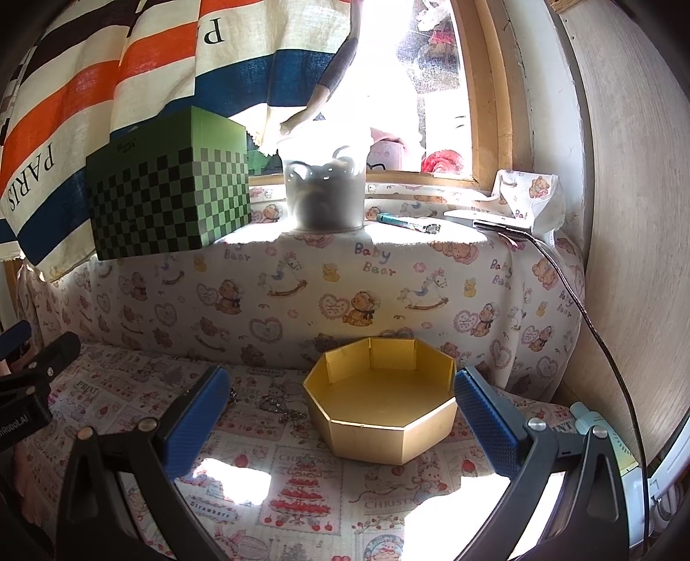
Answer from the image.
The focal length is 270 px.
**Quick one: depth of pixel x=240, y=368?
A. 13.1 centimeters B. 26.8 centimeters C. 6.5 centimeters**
B. 26.8 centimeters

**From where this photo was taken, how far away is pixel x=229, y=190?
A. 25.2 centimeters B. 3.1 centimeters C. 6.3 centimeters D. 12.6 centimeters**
A. 25.2 centimeters

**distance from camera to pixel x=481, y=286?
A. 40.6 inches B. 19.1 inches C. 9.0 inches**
C. 9.0 inches

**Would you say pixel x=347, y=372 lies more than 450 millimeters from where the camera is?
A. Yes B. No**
B. No

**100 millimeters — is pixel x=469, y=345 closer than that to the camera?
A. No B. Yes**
A. No

